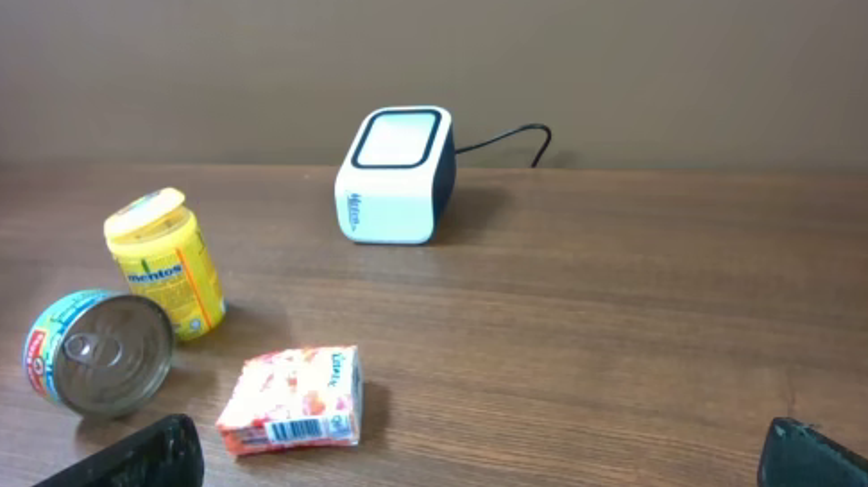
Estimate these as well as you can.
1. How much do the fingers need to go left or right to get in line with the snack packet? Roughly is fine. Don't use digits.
Left ten centimetres.
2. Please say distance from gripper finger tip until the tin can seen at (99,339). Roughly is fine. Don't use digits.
Thirty-three centimetres.
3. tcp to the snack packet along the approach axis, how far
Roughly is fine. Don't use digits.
Seventeen centimetres.
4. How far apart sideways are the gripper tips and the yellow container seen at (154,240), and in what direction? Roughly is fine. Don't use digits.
Left twenty-two centimetres.
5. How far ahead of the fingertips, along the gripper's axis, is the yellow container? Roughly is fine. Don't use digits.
Twenty-seven centimetres.
